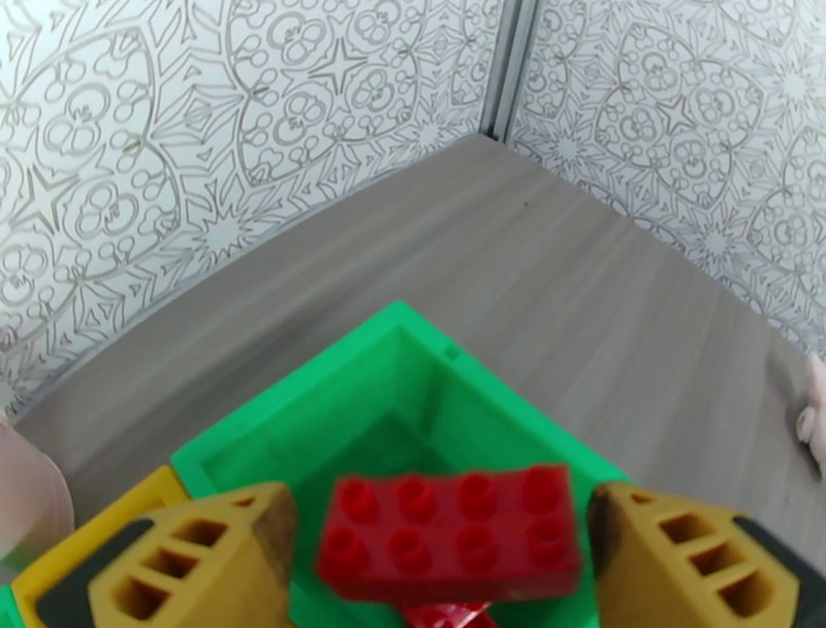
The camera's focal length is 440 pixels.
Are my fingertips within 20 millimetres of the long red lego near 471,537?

yes

